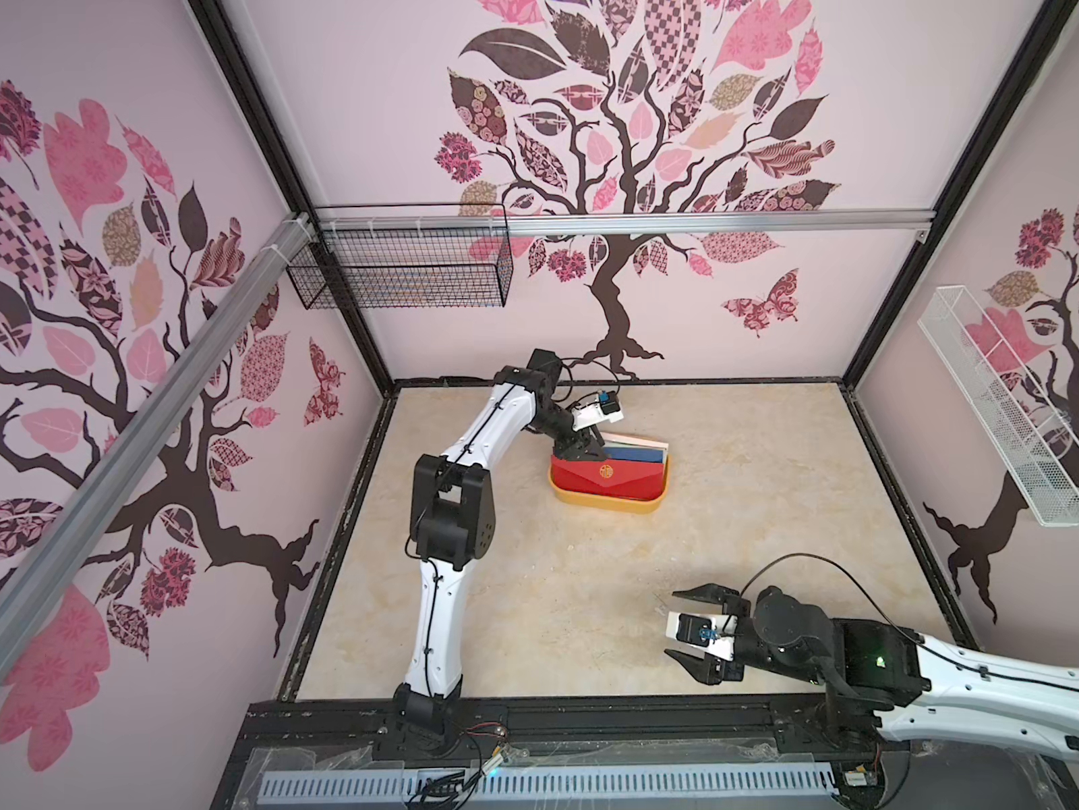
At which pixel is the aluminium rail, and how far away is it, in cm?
(67, 548), 48.6 cm
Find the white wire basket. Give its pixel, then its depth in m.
(1036, 453), 0.760 m
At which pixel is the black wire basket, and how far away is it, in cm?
(328, 273), 100.1 cm
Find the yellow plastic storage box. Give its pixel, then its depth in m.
(574, 497), 0.964 m
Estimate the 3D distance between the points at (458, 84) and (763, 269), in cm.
67.4
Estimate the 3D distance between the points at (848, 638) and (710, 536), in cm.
42.5
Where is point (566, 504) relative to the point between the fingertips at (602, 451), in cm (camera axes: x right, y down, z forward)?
-7.4, 11.0, 4.9
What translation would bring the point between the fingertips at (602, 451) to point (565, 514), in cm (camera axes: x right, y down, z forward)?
-7.5, 13.1, 5.1
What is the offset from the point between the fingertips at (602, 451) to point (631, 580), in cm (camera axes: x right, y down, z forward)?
5.4, 23.8, -3.5
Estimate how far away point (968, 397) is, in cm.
83.2
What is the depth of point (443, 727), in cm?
65.4
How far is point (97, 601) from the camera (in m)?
0.55
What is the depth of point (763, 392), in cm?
120.9
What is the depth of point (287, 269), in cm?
82.5
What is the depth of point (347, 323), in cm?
108.4
